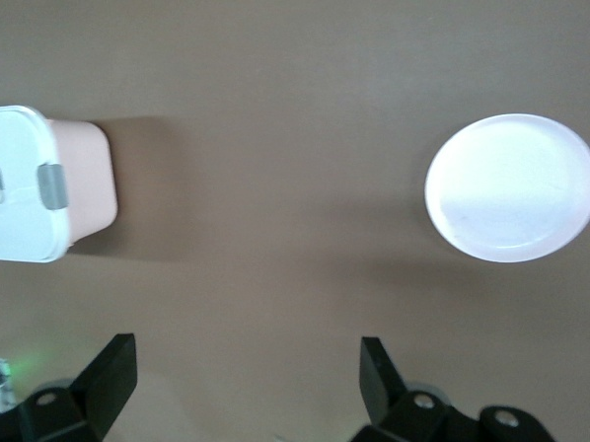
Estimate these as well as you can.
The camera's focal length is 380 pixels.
Input: To line the hand up with the white plate near (507, 183), how far left or right, and how far up or down? (in inches) Answer in a sentence.
Output: To line the gripper up with the white plate near (507, 183), it should move 11.9 inches right and 2.1 inches up.
Input: How far ahead of the fingertips is the white plate near (507, 183), measured along the gripper's pointing direction? (in inches) Answer in a sentence.
Output: Projected onto the approach axis, the distance from the fingertips to the white plate near (507, 183) comes to 12.4 inches.
